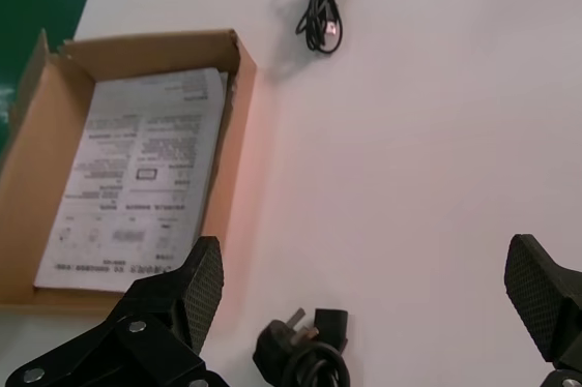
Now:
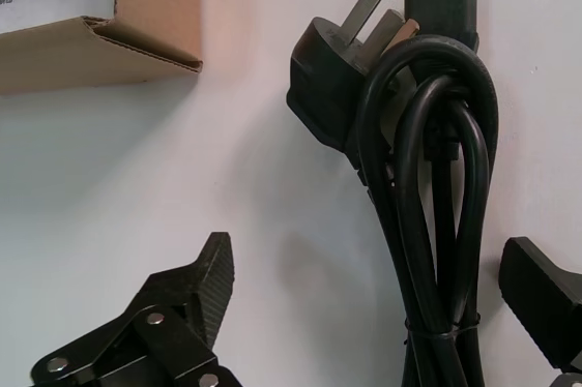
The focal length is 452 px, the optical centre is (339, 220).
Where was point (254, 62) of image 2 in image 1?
[237, 326]
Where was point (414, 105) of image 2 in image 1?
[308, 371]
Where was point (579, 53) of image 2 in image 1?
[396, 347]
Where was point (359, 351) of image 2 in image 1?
out of view
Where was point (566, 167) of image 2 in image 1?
out of view
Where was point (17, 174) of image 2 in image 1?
hidden
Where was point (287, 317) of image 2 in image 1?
out of view
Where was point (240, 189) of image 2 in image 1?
out of view
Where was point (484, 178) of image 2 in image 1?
out of view
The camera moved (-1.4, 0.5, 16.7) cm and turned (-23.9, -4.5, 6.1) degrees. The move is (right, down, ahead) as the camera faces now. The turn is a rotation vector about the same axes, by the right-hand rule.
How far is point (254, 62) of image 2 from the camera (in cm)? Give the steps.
Same point in image 1: (237, 326)
Lens distortion: small
Without the rotation = (237, 326) rotated by (23.9, 4.5, -6.1) degrees = (277, 143)
Shift in y = 143 - 62 = 81 px
Pixels from centre = 143 - 220 = -77 px
Depth = (focal length × move down - pixels from centre × move ahead) / shift = (452 × 0.5 - (-77) × 16.7) / 81 = (226 - (-1285.9)) / 81 = 1511.9 / 81 = 18.7 cm
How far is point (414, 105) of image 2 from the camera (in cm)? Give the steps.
Same point in image 1: (308, 371)
Lens distortion: small
Without the rotation = (308, 371) rotated by (23.9, 4.5, -6.1) degrees = (350, 178)
Shift in y = 178 - 105 = 73 px
Pixels from centre = 178 - 220 = -42 px
Depth = (focal length × move down - pixels from centre × move ahead) / shift = (452 × 0.5 - (-42) × 16.7) / 73 = (226 - (-701.4)) / 73 = 927.4 / 73 = 12.7 cm
